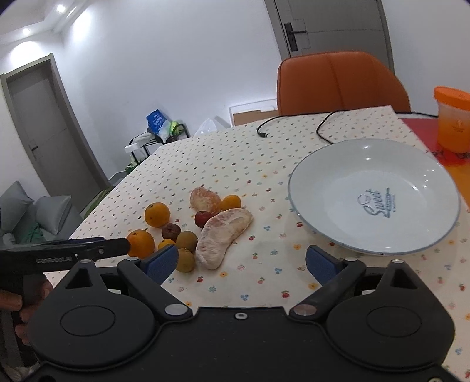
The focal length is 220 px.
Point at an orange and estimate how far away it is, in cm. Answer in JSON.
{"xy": [157, 212], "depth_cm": 30.1}
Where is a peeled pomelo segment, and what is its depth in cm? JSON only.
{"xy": [222, 228], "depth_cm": 25.2}
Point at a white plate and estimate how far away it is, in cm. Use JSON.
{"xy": [379, 197], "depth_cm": 23.1}
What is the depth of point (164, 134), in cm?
186.0
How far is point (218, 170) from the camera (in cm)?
40.8
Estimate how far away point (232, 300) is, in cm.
18.8
